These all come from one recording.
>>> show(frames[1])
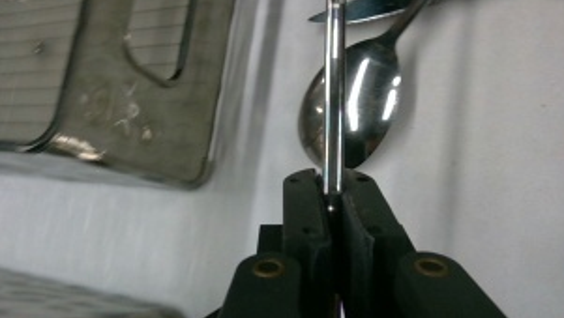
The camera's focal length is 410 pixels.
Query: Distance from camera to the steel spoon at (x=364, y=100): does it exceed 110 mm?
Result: yep
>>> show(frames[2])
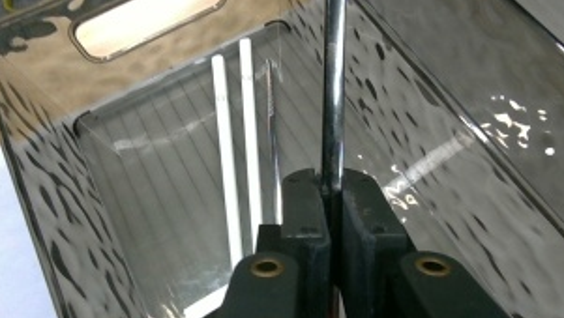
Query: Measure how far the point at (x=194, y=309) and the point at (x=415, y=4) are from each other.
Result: About 198 mm apart.
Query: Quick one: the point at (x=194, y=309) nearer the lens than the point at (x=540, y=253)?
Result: nope
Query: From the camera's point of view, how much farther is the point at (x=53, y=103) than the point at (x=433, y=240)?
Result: 31 mm.
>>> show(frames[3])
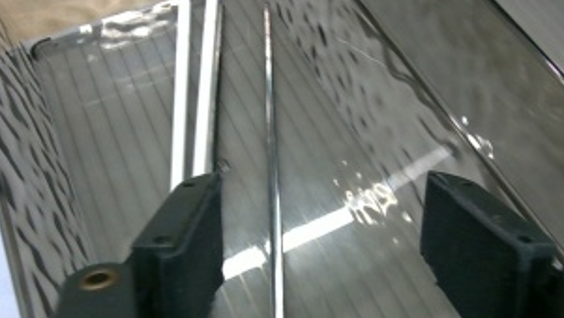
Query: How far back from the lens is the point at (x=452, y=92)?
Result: The camera is 219 mm from the point at (x=452, y=92).
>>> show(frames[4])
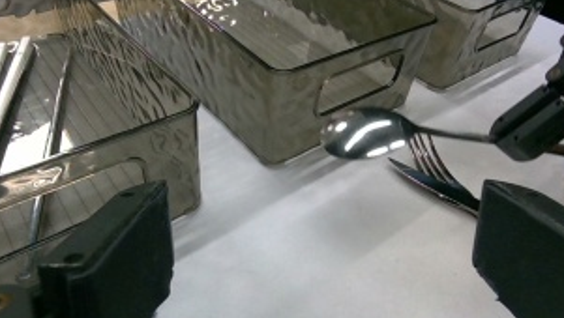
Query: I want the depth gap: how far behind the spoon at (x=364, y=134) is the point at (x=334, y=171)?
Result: About 62 mm further away.
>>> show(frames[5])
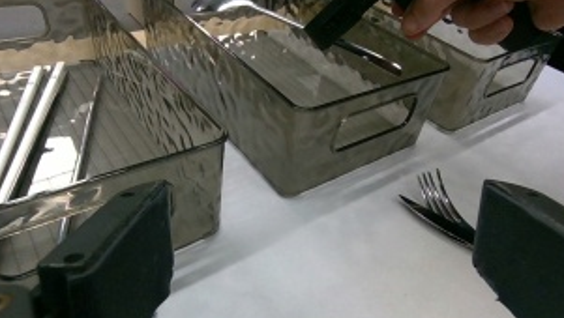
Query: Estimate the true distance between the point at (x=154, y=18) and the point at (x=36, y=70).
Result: Somewhere around 115 mm.
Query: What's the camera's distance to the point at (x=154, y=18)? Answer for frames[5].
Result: 390 mm, roughly.
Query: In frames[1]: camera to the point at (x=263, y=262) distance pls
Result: It's 71 mm away.
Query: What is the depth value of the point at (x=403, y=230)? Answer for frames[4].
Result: The point at (x=403, y=230) sits about 249 mm away.
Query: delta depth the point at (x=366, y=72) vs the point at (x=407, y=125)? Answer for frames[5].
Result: 62 mm more distance.
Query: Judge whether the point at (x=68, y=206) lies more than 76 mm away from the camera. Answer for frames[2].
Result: yep
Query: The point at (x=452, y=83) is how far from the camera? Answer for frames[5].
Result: 362 mm, roughly.
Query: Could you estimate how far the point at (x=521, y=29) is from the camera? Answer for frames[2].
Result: 167 mm, roughly.
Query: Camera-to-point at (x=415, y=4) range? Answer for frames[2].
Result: Roughly 225 mm from the viewpoint.
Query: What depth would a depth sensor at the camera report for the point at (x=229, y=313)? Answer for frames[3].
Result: Approximately 184 mm.
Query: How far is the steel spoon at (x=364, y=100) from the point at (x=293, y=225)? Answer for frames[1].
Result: Just about 82 mm.
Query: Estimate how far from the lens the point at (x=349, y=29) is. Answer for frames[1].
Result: The depth is 167 mm.
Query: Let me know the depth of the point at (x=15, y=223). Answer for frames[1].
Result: Depth: 221 mm.
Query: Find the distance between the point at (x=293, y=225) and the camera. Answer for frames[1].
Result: It's roughly 81 mm from the lens.
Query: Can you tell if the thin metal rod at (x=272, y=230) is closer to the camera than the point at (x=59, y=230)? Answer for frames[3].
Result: nope
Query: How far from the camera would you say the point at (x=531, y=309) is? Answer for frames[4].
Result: I'd estimate 77 mm.
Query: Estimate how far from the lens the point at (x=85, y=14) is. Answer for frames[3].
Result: It's 255 mm away.
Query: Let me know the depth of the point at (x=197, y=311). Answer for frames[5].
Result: The depth is 217 mm.
